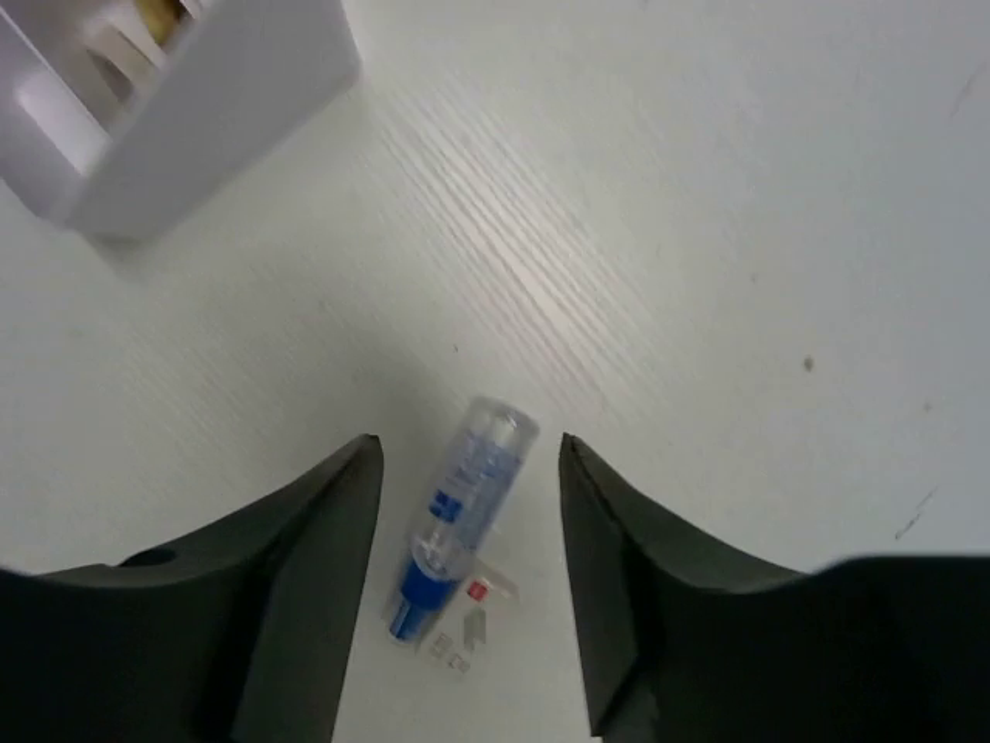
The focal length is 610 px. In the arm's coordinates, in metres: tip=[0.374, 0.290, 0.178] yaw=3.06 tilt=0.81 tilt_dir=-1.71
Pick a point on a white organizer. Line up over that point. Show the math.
White organizer: at (109, 171)
Spot straight below the gripper: (464, 387)
Gap right in the picture ≈ -0.130 m
Gap up in the picture ≈ 0.087 m
Picture right, in the arm's axes = (cos(yaw), sin(yaw)) = (cos(3.06), sin(3.06)) = (-0.997, 0.082)
Picture up, in the arm's axes = (-sin(yaw), cos(yaw)) = (-0.082, -0.997)
Move = gap right × picture right + gap up × picture up = -0.130 × (-0.997, 0.082) + 0.087 × (-0.082, -0.997) = (0.122, -0.097) m
Goal = tip + move = (0.374, 0.290) + (0.122, -0.097) = (0.496, 0.193) m
Distance to move = √(0.122² + (-0.097)²) = 0.156 m
Lined up before moving (within 0.02 m)? 0.156 ≥ 0.02, so no
